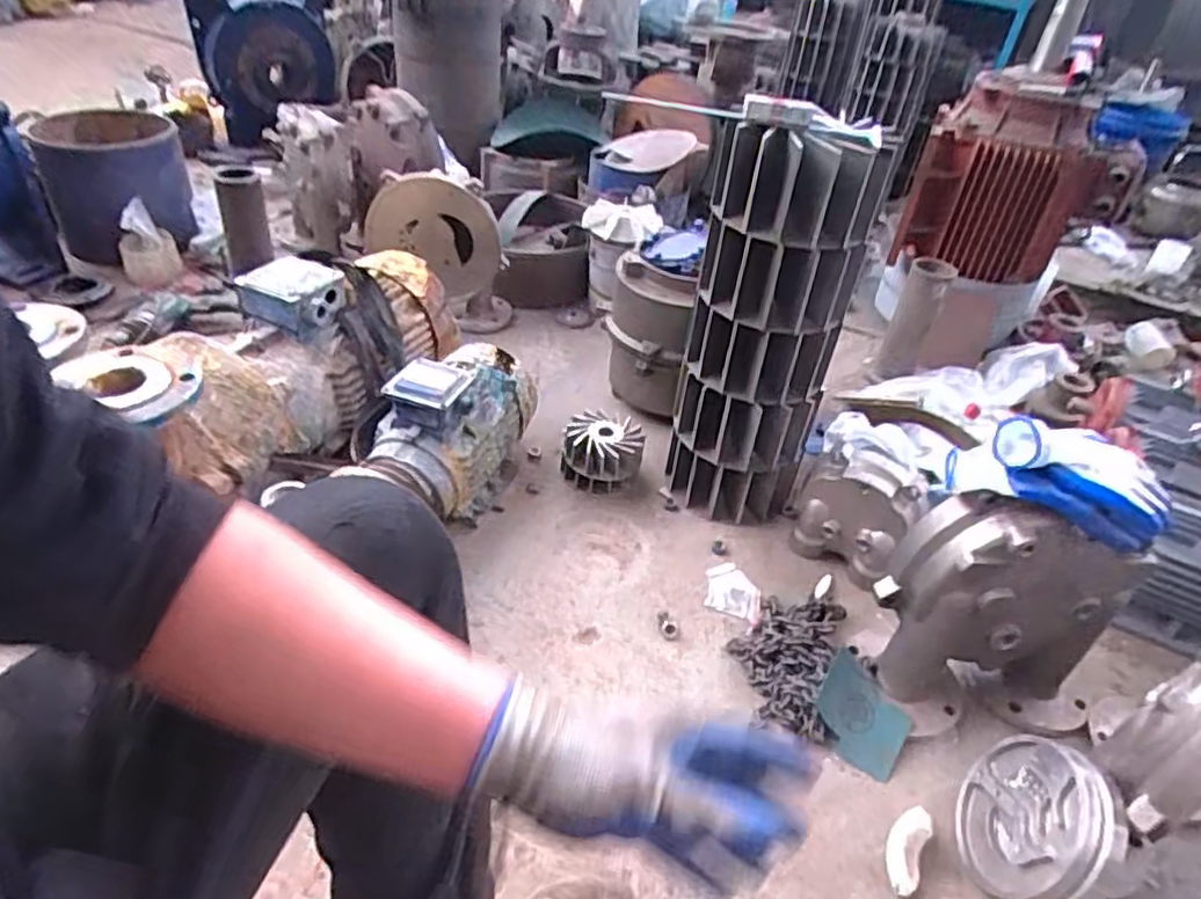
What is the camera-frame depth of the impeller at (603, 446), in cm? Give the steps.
Edge pixels: (561, 451), (644, 451)
Real size parallel to the image plane ≈ 14.7 cm
Size in the image = 644 - 561 = 83 px
Focal length ≈ 740 px
Distance from the camera = focal length × real size / size in the image = 740 × 14.7 / 83 = 131.1 cm
